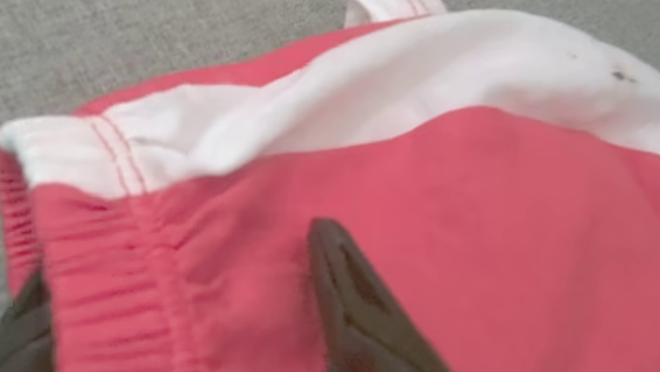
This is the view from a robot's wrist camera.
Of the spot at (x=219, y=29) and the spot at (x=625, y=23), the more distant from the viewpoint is the spot at (x=625, y=23).
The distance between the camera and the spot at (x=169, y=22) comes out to 135 millimetres.
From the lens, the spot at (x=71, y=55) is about 118 millimetres away.
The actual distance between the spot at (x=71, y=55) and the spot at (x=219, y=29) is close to 40 millimetres.
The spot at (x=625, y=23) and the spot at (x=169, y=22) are 199 millimetres apart.
